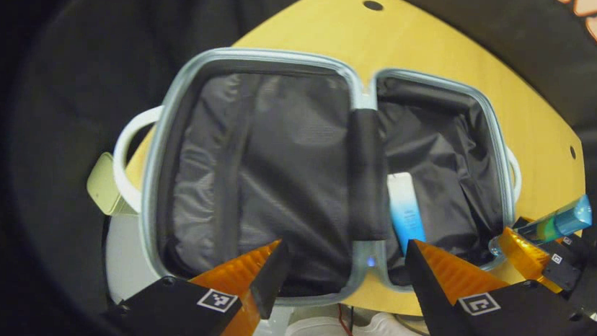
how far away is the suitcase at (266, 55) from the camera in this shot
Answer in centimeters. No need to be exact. Maybe 25 centimeters.
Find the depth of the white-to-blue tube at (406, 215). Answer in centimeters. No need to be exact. 25 centimeters from the camera.
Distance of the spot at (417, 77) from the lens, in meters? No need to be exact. The camera is 0.26 meters from the spot at (417, 77).
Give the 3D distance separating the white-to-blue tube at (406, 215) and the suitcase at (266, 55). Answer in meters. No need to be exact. Roughly 0.28 meters.
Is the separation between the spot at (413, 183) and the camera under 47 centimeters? yes
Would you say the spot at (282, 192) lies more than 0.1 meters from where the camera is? yes
